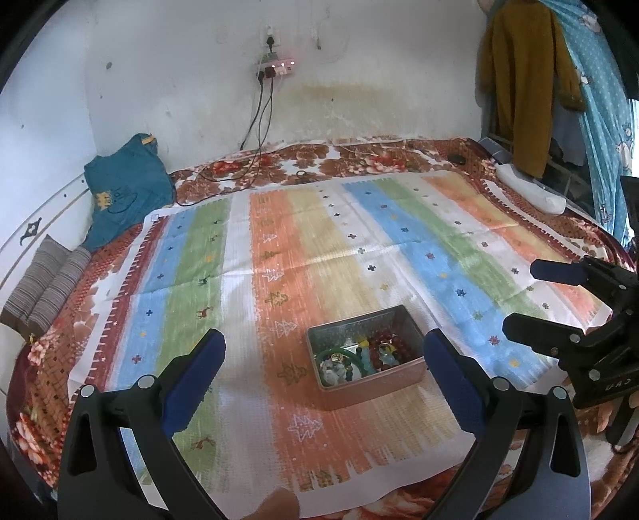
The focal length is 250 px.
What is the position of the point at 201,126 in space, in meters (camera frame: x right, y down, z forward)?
(-0.554, -0.624, 0.884)

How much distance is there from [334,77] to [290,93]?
21.3 cm

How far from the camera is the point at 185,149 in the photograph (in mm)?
930

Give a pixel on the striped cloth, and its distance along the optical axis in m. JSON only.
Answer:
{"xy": [279, 248], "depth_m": 0.548}

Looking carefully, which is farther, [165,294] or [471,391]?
[165,294]

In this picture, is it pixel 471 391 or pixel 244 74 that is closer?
pixel 471 391

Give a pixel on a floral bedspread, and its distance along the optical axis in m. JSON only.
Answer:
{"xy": [359, 156], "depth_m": 0.982}

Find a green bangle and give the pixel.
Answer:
(333,353)

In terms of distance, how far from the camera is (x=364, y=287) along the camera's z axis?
44.5 centimetres

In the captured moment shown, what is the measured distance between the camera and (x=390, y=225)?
23.93 inches

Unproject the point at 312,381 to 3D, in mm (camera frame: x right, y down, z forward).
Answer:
(-15, 157, 305)

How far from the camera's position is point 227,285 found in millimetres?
455

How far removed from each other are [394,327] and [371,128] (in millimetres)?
1042

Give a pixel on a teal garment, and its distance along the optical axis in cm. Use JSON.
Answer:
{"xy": [123, 187], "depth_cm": 71.4}

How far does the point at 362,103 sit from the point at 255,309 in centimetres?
104.5

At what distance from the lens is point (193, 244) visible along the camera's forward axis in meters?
0.57

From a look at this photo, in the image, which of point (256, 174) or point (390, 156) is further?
point (390, 156)

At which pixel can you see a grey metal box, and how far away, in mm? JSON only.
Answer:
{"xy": [399, 315], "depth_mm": 333}

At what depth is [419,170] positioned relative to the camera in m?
0.94

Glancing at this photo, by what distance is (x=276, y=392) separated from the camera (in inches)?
11.36

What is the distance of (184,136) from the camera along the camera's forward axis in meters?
0.89

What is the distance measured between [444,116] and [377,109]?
40.2cm
